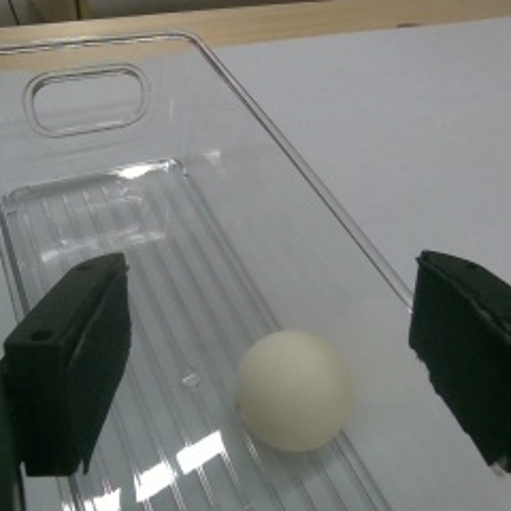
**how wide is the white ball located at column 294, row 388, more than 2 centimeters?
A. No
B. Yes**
B.

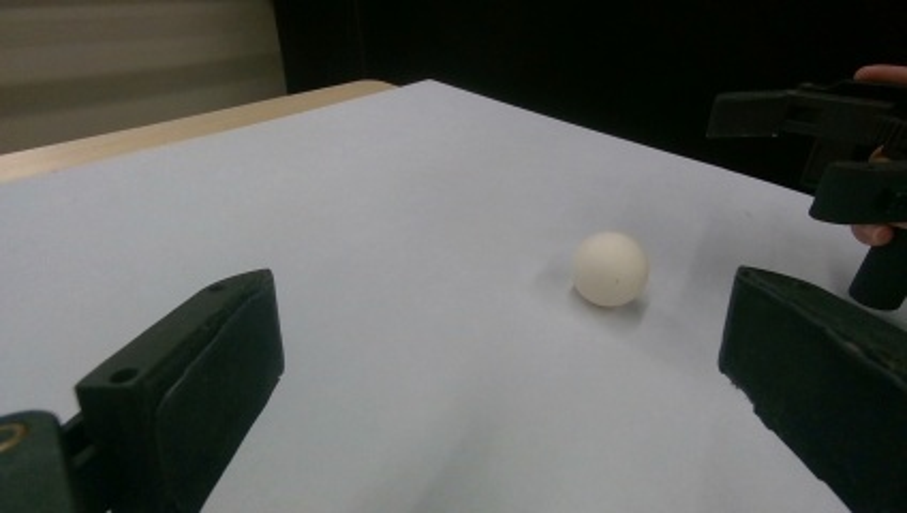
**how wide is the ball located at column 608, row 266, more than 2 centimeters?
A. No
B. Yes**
B.

